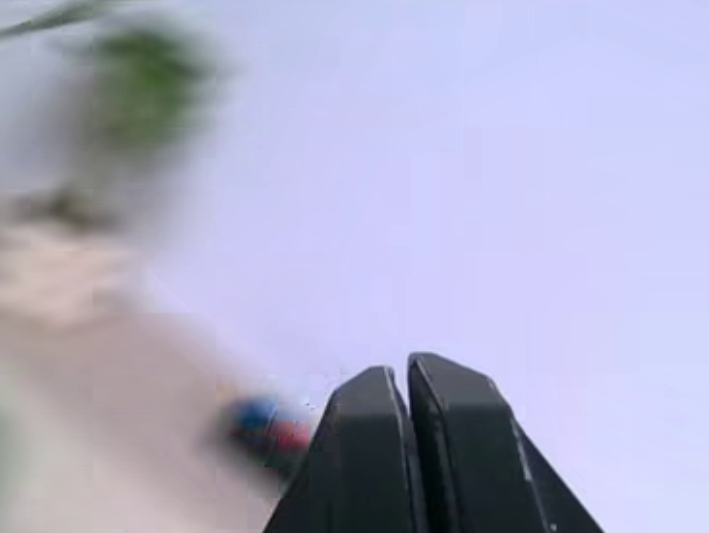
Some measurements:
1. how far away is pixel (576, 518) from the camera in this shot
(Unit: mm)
66 mm
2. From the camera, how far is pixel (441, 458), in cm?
7.0 cm
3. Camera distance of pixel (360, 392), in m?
0.082 m
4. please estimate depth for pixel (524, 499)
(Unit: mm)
66 mm
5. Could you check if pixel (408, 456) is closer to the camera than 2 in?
no
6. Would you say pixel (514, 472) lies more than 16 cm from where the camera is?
no
